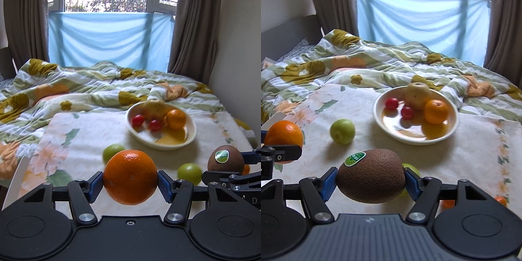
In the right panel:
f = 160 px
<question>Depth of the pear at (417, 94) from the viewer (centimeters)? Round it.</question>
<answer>34 centimeters</answer>
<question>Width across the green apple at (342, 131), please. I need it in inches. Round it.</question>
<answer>2 inches</answer>
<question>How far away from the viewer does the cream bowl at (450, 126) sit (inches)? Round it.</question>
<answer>12 inches</answer>
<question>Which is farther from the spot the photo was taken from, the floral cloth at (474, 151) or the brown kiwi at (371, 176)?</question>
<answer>The floral cloth</answer>
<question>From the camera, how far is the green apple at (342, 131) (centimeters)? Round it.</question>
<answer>31 centimeters</answer>
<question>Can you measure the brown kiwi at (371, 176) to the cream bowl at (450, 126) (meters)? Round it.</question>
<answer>0.28 meters</answer>
